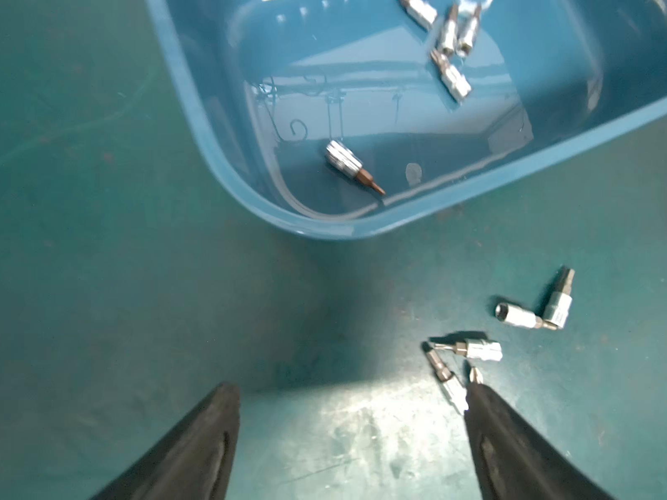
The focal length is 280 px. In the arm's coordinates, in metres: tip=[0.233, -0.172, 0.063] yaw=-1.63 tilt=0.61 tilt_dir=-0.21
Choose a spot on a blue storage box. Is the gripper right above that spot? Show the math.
Blue storage box: pixel (292, 75)
Where the gripper would land: (343, 360)
Gap right in the image ≈ -0.031 m
Gap up in the image ≈ 0.148 m
Image right, in the arm's axes = (cos(yaw), sin(yaw)) = (cos(-1.63), sin(-1.63)) = (-0.059, -0.998)
Image up, in the arm's axes = (-sin(yaw), cos(yaw)) = (0.998, -0.059)
Move = gap right × image right + gap up × image up = -0.031 × (-0.059, -0.998) + 0.148 × (0.998, -0.059) = (0.150, 0.022) m
Goal = tip + move = (0.233, -0.172) + (0.150, 0.022) = (0.383, -0.150) m
Distance to move = √(0.150² + 0.022²) = 0.152 m
Lined up (within 0.02 m)? 0.152 ≥ 0.02, so no
